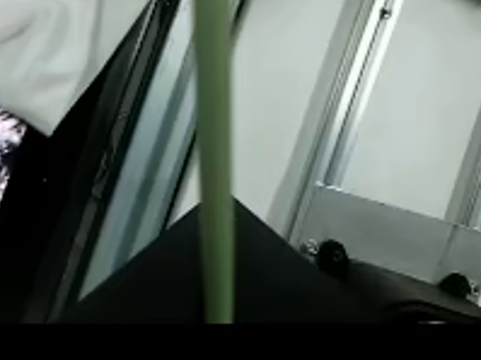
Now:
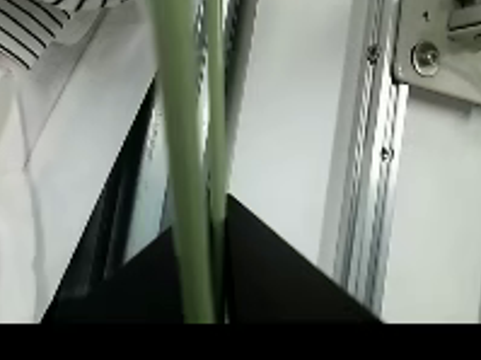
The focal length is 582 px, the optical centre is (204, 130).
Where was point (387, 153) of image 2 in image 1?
[387, 14]
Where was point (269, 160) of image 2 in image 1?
[286, 5]
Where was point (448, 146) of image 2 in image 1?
[456, 28]
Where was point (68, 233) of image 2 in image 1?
[121, 22]
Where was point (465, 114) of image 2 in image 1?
[477, 4]
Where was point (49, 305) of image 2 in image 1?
[101, 70]
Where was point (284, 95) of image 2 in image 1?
out of view
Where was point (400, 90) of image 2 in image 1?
out of view
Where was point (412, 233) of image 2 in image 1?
[406, 93]
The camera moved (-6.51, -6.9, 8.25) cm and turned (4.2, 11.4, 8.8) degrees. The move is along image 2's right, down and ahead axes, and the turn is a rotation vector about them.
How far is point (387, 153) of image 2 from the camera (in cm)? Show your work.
In image 1: (387, 14)
Lens distortion: small
Without the rotation = (387, 14) rotated by (-4.2, -11.4, -8.8) degrees = (249, 45)
Shift in x = 249 - 387 = -138 px
Pixels from centre = 249 - 204 = 45 px
Depth = (focal length * move right - pixels from centre * move ahead) / shift = (582 * (-6.51) - 45 * 8.25) / (-138) = (-3788.82 - 371.25) / (-138) = -4160.07 / (-138) = 30.1 cm
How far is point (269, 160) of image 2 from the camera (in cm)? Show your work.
In image 1: (286, 5)
Lens distortion: small
Without the rotation = (286, 5) rotated by (-4.2, -11.4, -8.8) degrees = (153, 47)
Shift in x = 153 - 269 = -116 px
Pixels from centre = 153 - 204 = -51 px
Depth = (focal length * move right - pixels from centre * move ahead) / shift = (582 * (-6.51) - (-51) * 8.25) / (-116) = (-3788.82 - (-420.75)) / (-116) = -3368.07 / (-116) = 29.0 cm
